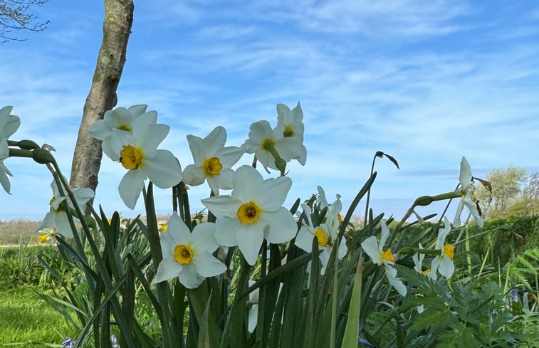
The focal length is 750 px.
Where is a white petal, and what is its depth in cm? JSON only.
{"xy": [250, 241], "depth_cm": 41.4}
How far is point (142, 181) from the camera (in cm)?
41.9
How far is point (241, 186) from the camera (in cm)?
41.7
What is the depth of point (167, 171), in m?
0.414
